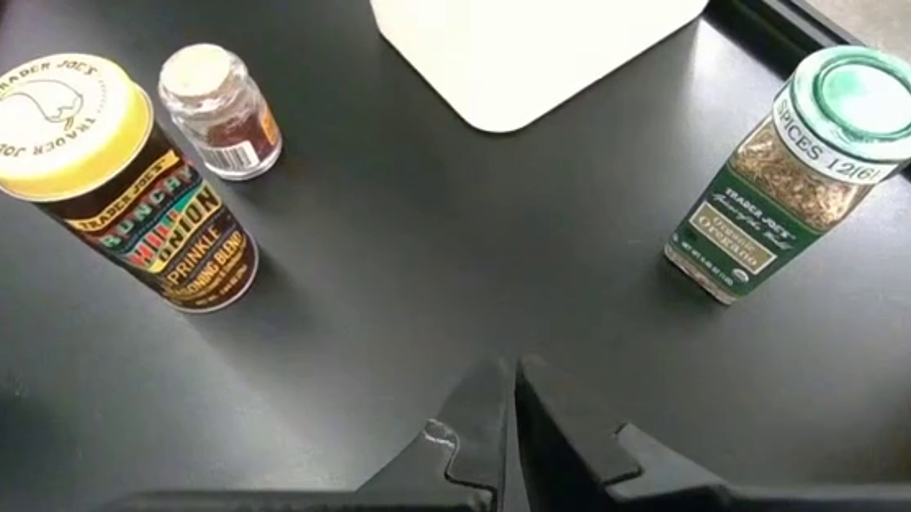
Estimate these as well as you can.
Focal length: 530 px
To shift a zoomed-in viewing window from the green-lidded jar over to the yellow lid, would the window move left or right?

left

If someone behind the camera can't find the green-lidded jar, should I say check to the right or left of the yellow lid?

right

